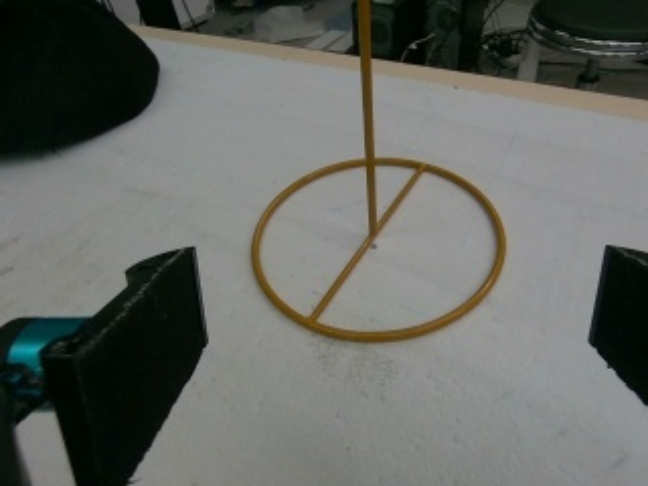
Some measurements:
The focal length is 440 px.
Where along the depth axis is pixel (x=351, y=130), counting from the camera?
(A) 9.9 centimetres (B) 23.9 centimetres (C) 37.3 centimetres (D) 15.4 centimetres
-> (C)
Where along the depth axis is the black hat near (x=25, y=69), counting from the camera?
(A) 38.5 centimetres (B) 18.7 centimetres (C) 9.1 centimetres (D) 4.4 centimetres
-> (A)
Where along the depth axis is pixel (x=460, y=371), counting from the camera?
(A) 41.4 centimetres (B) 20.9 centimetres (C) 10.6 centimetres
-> (B)
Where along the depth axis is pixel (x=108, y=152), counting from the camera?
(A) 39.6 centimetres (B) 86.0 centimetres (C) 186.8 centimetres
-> (A)
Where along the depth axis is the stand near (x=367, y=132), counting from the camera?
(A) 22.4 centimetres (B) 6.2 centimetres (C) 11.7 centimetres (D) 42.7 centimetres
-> (A)
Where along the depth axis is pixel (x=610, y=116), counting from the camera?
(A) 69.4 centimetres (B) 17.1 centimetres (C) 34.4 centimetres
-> (C)
